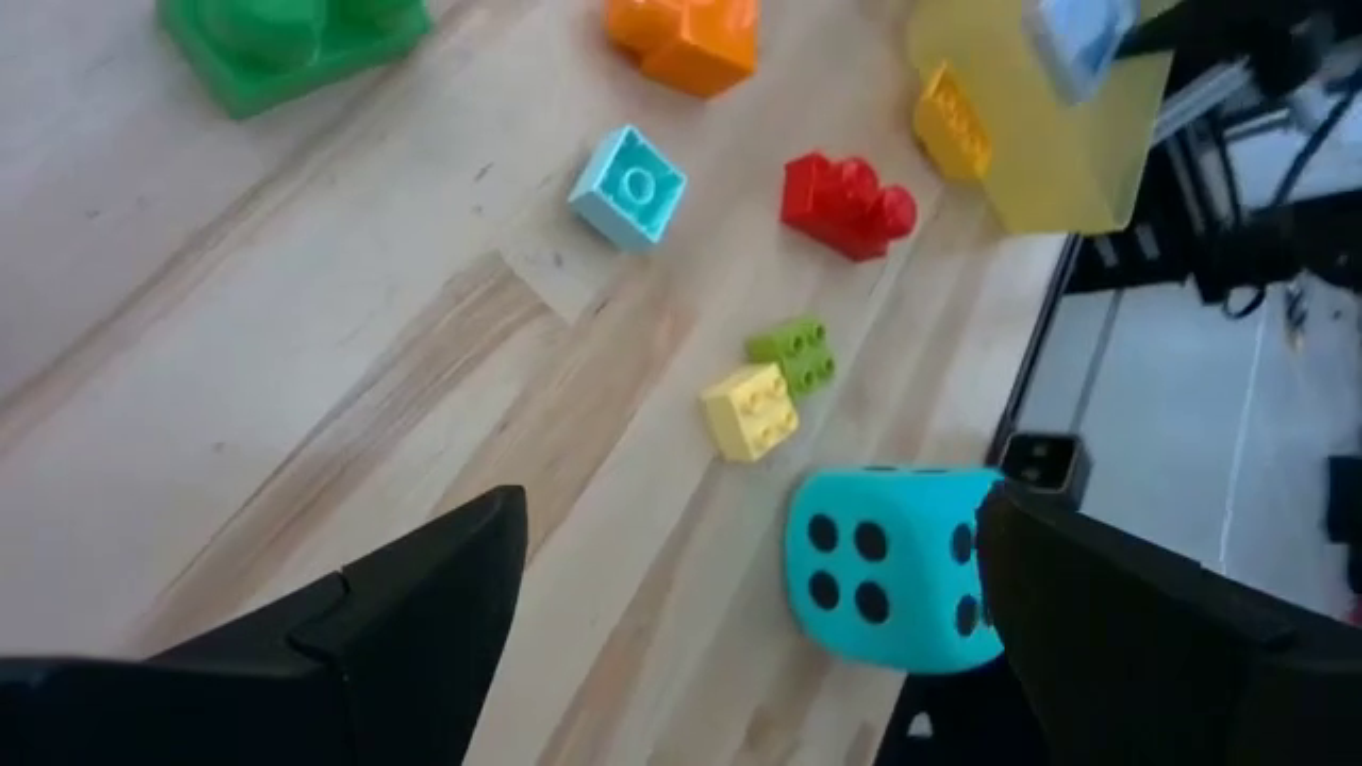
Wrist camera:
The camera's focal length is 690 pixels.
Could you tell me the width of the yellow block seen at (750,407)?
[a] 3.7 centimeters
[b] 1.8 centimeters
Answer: [a]
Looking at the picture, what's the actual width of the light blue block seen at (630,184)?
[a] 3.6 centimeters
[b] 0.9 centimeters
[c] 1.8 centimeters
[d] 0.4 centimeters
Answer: [a]
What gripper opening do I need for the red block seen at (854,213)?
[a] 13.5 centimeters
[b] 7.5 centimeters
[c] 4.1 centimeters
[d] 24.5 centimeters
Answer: [c]
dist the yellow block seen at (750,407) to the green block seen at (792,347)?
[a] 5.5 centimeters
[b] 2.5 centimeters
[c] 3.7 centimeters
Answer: [c]
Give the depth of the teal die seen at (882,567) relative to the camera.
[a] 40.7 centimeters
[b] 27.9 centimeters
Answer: [b]
